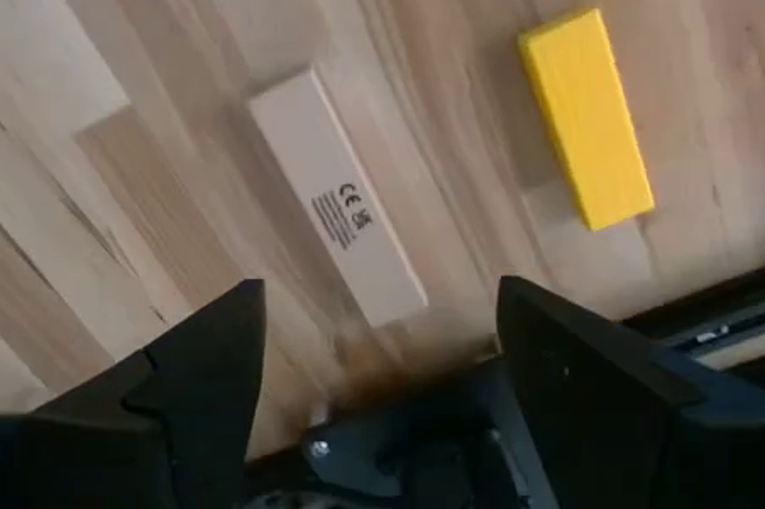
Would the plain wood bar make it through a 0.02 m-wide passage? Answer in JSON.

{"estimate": false}

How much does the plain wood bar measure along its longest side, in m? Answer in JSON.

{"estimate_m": 0.127}

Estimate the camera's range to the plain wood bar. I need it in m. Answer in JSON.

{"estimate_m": 0.252}

